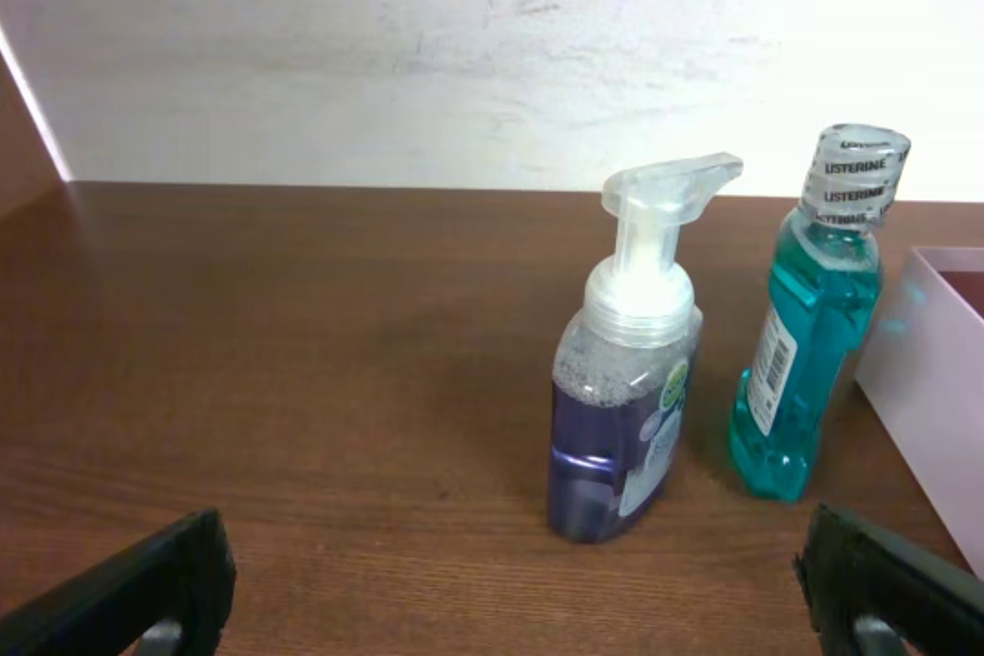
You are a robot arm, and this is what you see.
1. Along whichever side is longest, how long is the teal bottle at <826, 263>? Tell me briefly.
The physical length of the teal bottle at <826, 263> comes to roughly 172 millimeters.
